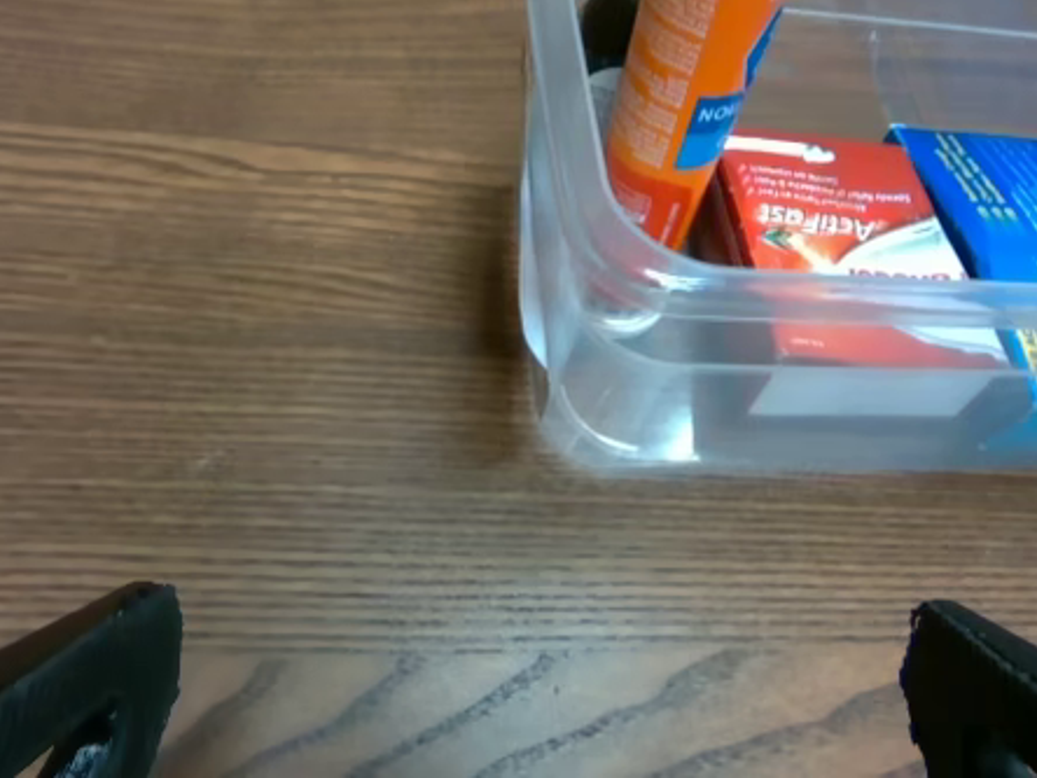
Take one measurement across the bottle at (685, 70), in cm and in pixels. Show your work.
Real size ≈ 2.7 cm
Opposite edges: (629, 47), (743, 94)
Size in the image = √((743 − 629)² + (94 − 47)²) = 123 px
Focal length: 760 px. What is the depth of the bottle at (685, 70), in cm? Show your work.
Distance from the camera = focal length × real size / size in the image = 760 × 2.7 / 123 = 16.7 cm
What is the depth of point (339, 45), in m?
0.280
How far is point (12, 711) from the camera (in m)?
0.067
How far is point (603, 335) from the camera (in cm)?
14.6
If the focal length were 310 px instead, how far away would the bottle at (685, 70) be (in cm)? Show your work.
Distance from the camera = focal length × real size / size in the image = 310 × 2.7 / 123 = 6.8 cm
